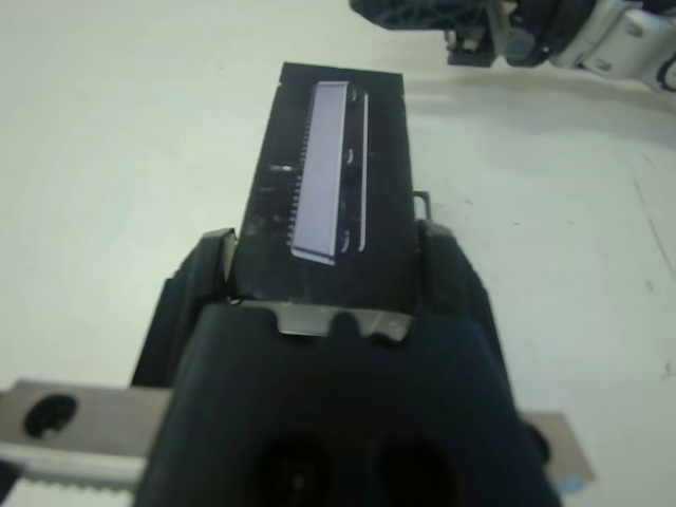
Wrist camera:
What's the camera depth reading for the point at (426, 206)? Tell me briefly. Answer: Maybe 21.0 centimeters.
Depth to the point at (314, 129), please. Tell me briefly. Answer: Roughly 12.4 centimeters from the viewpoint.
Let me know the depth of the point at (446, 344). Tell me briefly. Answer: It's about 5.4 centimeters away.
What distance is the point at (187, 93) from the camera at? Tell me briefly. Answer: I'd say 25.4 centimeters.
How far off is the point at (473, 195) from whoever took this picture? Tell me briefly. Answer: Roughly 21.3 centimeters.
